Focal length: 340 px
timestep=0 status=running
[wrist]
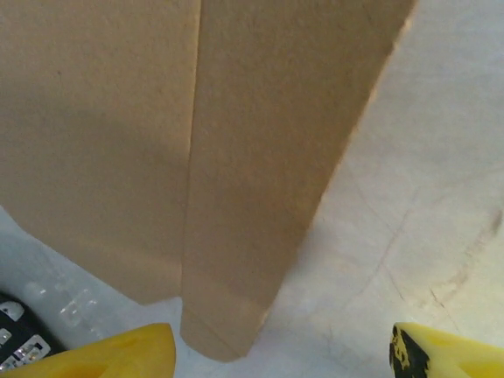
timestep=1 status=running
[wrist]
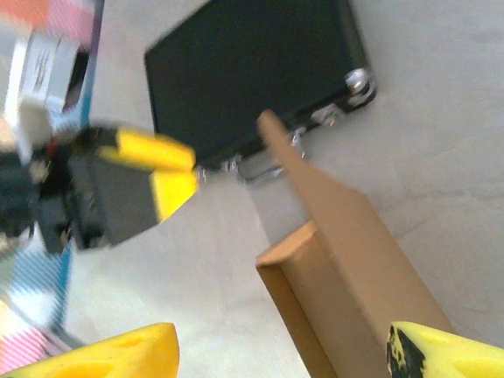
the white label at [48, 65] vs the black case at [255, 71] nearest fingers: The white label.
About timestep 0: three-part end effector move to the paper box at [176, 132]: Left by 29 mm, up by 50 mm, forward by 28 mm.
